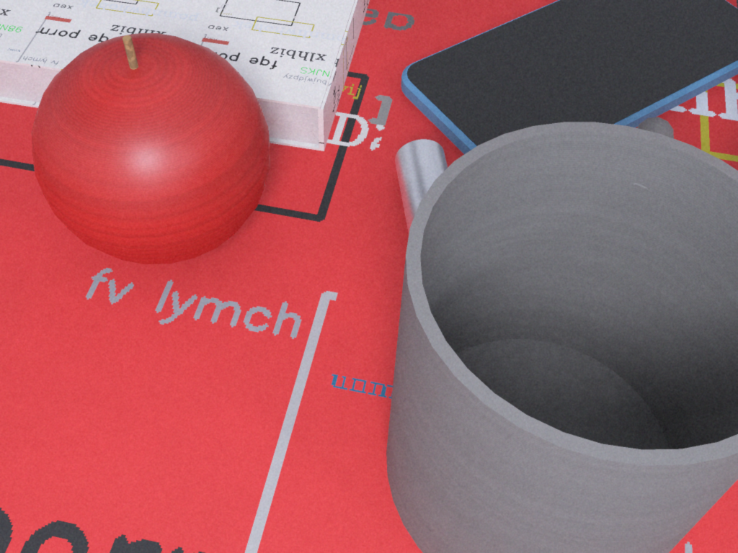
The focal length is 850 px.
Taking depth into account, the surface at (202,234) and the mug located at (573,339) are 12.0 centimetres apart.
Taking depth into account, the surface at (237,235) and the surface at (507,354) are 10.3 centimetres apart.
Taking depth into account, the surface at (517,294) and the surface at (416,514) are 7.1 centimetres apart.
Taking depth into account, the surface at (542,424) and the surface at (651,111) are 21.7 centimetres apart.
The scene depth at the surface at (416,514) is 22.2 centimetres.
In this image, the depth of the mug located at (573,339) is roughly 26.6 centimetres.
Along the camera's viewing axis, the surface at (517,294) is 25.1 centimetres out.
